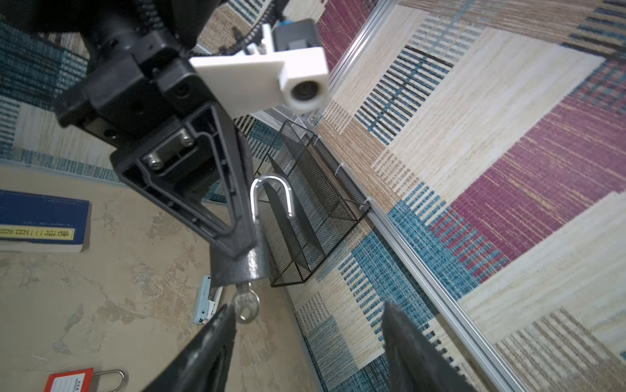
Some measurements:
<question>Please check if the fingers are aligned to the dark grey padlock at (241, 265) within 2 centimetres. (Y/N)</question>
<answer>N.</answer>
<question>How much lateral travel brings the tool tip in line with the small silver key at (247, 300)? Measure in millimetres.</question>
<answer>Left: 33 millimetres.</answer>
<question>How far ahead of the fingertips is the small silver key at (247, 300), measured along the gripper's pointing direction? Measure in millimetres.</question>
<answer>Approx. 23 millimetres.</answer>
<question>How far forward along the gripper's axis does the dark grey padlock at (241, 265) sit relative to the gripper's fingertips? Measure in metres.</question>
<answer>Approx. 0.03 metres.</answer>
